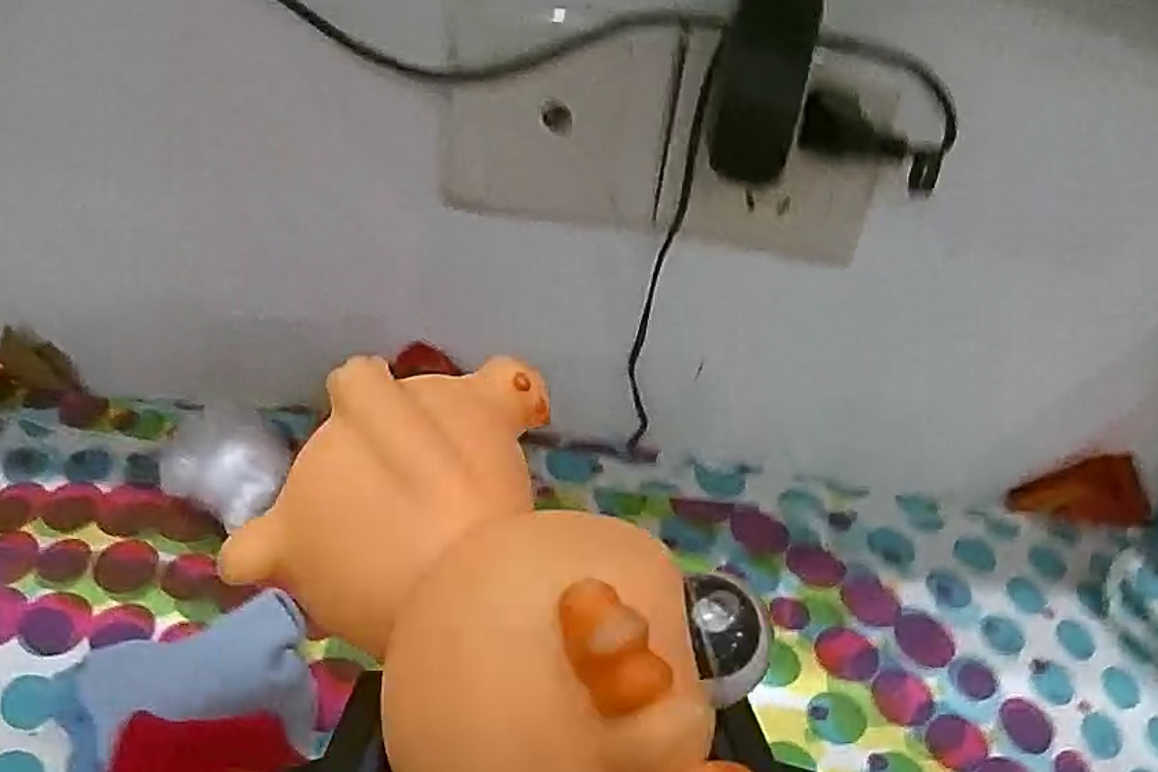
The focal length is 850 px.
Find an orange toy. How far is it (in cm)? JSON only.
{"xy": [546, 705], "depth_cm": 8.7}
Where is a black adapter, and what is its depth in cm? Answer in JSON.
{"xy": [767, 50], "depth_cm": 23.9}
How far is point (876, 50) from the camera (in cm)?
27.3
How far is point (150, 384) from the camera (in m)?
0.406
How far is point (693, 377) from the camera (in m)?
0.379
